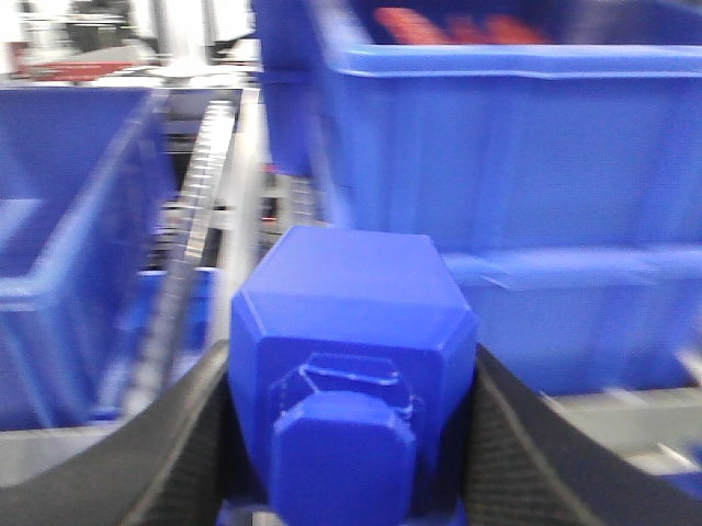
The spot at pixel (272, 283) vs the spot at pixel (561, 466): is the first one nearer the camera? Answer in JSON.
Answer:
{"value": false}
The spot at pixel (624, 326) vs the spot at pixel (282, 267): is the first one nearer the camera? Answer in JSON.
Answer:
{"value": false}
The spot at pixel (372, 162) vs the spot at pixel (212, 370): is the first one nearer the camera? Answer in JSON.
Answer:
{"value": false}
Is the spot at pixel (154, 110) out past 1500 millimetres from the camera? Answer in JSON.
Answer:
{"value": false}
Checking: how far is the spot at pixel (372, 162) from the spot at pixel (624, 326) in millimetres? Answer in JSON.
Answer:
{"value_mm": 285}
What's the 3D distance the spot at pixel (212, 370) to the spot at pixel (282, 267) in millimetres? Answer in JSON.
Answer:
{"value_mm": 24}
